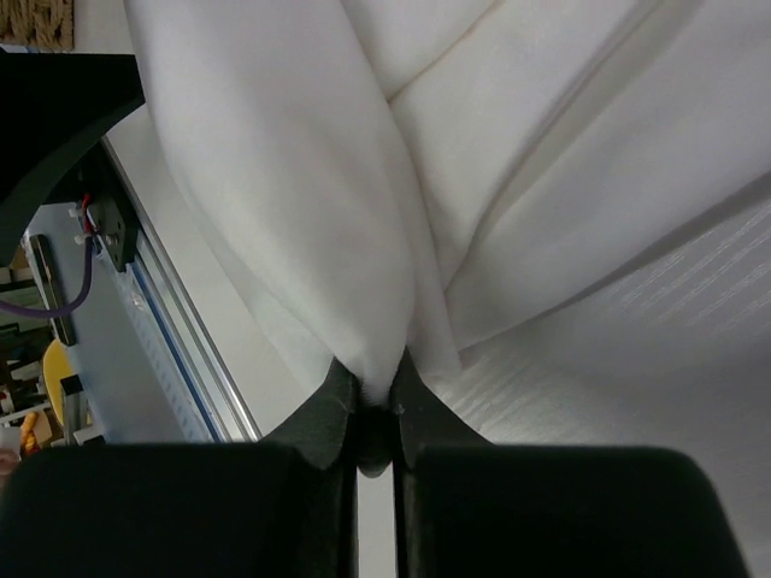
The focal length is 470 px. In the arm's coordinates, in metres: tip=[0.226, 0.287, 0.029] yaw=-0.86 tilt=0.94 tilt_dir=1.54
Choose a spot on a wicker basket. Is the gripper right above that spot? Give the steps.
Wicker basket: pixel (30, 23)
Where the gripper would land: (425, 335)
Offset right in the picture ≈ -0.365 m
Offset up in the picture ≈ 0.154 m
Picture right, in the arm's axes = (cos(yaw), sin(yaw)) = (cos(-0.86), sin(-0.86)) = (0.652, -0.758)
Picture up, in the arm's axes = (-sin(yaw), cos(yaw)) = (0.758, 0.652)
Move = offset right × picture right + offset up × picture up = -0.365 × (0.652, -0.758) + 0.154 × (0.758, 0.652) = (-0.121, 0.377) m
Target = tip + move = (0.226, 0.287) + (-0.121, 0.377) = (0.105, 0.664) m
Distance to move = √((-0.121)² + 0.377²) = 0.396 m
Lined up (within 0.02 m)? 0.396 ≥ 0.02, so no
